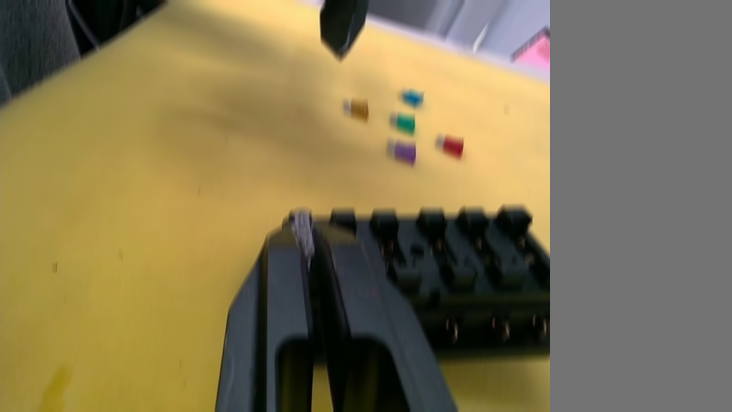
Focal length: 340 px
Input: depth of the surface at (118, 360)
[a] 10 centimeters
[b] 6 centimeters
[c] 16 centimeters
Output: [a] 10 centimeters
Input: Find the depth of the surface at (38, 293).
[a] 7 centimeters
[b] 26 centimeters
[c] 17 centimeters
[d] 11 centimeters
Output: [d] 11 centimeters
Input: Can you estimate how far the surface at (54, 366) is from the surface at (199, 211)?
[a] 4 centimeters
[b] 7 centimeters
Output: [b] 7 centimeters
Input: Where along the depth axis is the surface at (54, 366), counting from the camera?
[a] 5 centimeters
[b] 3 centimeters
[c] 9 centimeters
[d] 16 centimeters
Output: [c] 9 centimeters
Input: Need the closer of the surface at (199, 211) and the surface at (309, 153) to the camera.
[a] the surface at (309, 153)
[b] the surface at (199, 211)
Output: [b] the surface at (199, 211)
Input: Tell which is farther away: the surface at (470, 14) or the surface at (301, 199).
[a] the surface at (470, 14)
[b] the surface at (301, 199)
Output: [a] the surface at (470, 14)
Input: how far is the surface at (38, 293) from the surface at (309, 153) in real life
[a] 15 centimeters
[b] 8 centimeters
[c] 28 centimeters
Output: [a] 15 centimeters
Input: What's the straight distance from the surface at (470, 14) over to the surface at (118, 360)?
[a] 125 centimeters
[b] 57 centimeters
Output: [a] 125 centimeters
